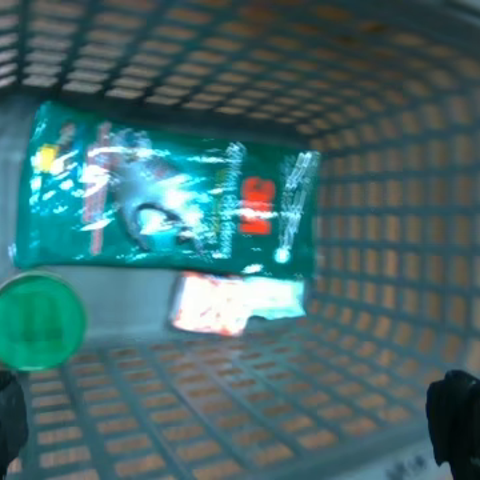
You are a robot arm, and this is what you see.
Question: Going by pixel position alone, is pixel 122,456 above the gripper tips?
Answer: no

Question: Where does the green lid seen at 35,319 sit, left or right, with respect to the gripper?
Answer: left

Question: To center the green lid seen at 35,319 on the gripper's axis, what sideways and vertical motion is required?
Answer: left 5.4 inches, down 4.3 inches

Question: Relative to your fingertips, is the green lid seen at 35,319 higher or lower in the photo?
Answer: higher

